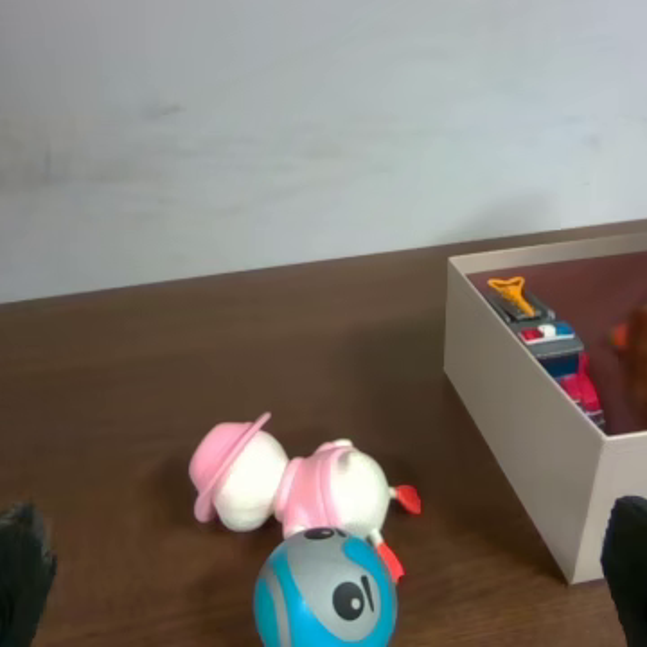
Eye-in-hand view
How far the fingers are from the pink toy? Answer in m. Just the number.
0.195
